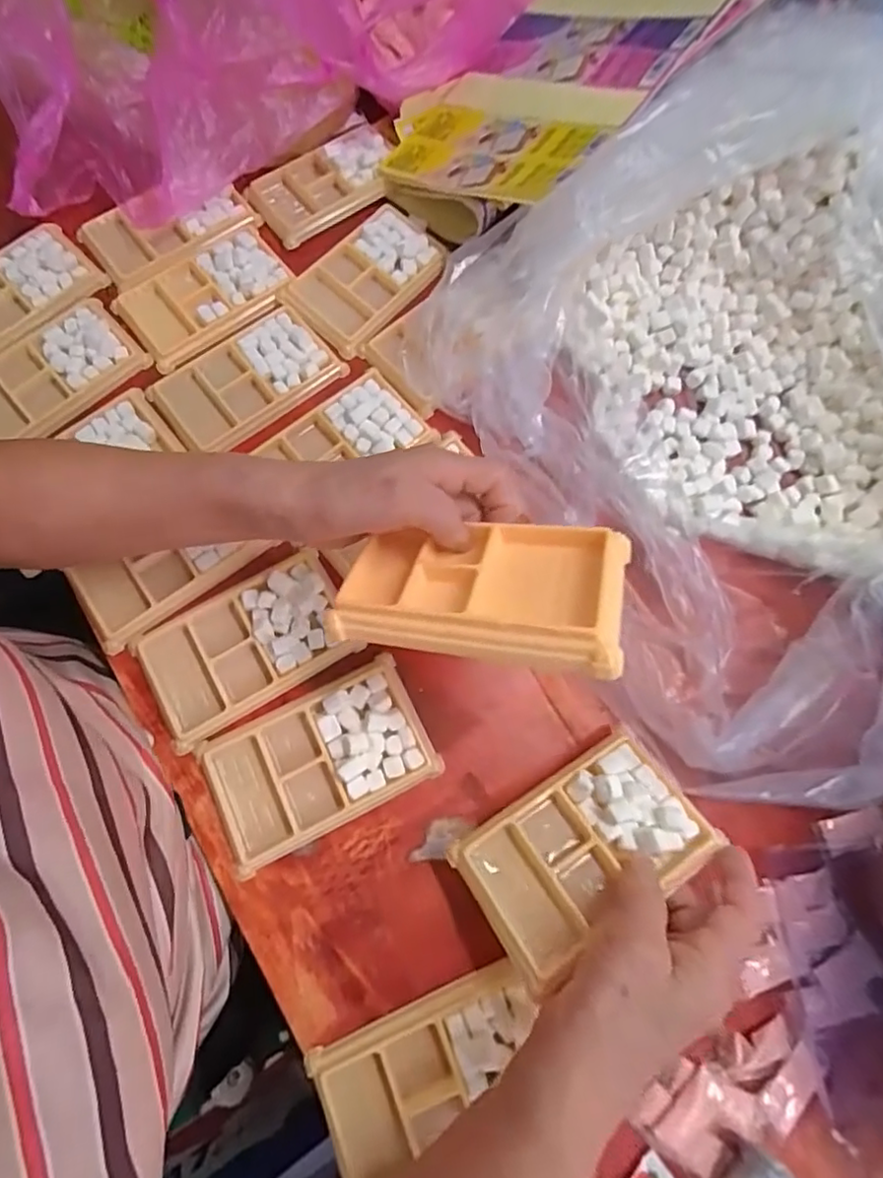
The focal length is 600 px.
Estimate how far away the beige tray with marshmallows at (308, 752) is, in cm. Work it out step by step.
Edges: (218, 813), (416, 711)
True size ≈ 13.9 cm
Size in pixels = √((416 - 218)² + (813 - 711)²) = 223 px
Depth = focal length · true size / size in pixels = 600 · 13.9 / 223 = 37.4 cm
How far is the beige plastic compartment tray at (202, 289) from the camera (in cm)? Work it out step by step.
Edges: (136, 337), (274, 252)
True size ≈ 13.3 cm
Size in pixels = √((274 - 136)² + (337 - 252)²) = 162 px
Depth = focal length · true size / size in pixels = 600 · 13.3 / 162 = 49.3 cm
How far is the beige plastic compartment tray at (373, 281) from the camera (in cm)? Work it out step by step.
Edges: (313, 328), (421, 229)
True size ≈ 12.2 cm
Size in pixels = √((421 - 313)² + (328 - 229)²) = 147 px
Depth = focal length · true size / size in pixels = 600 · 12.2 / 147 = 49.8 cm
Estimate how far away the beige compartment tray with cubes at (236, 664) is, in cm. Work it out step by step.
Edges: (151, 691), (336, 588)
True size ≈ 14.0 cm
Size in pixels = √((336 - 151)² + (691 - 588)²) = 212 px
Depth = focal length · true size / size in pixels = 600 · 14.0 / 212 = 39.6 cm
